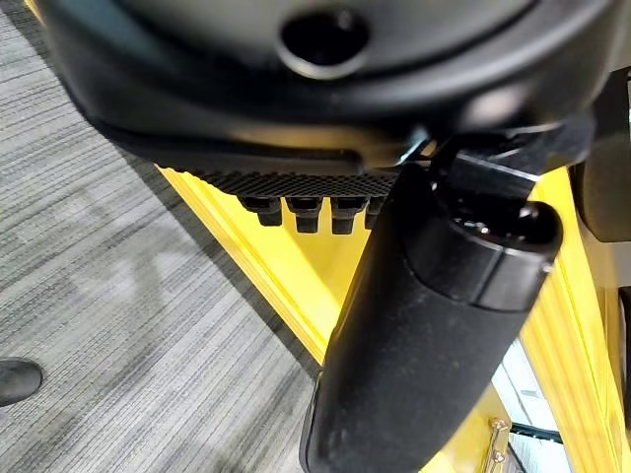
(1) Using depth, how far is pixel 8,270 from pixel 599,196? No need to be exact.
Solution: 755mm
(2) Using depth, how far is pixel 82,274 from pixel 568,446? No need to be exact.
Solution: 754mm
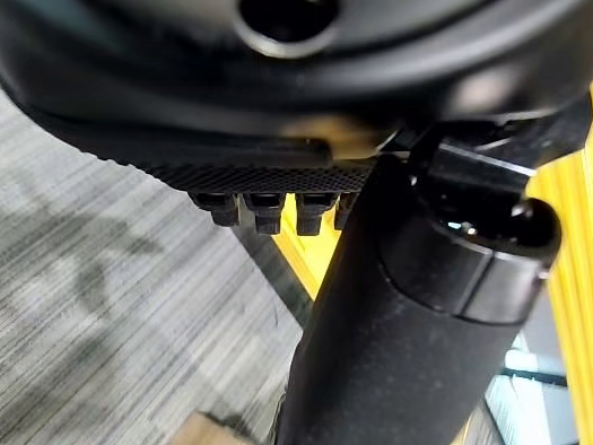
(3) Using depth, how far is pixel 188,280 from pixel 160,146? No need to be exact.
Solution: 655mm
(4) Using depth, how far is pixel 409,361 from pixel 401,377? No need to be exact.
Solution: 5mm
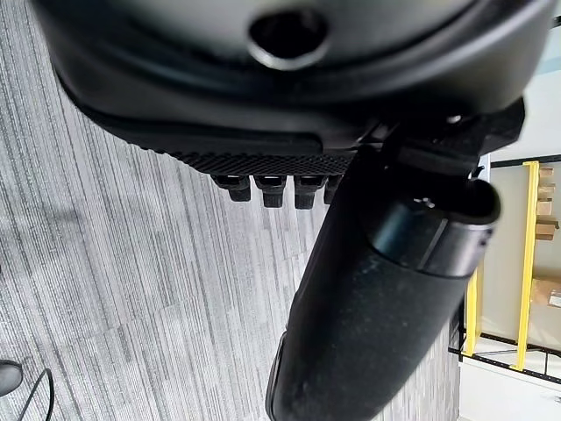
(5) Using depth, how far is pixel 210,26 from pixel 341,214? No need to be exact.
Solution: 49mm
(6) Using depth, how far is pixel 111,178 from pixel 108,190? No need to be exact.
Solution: 27mm
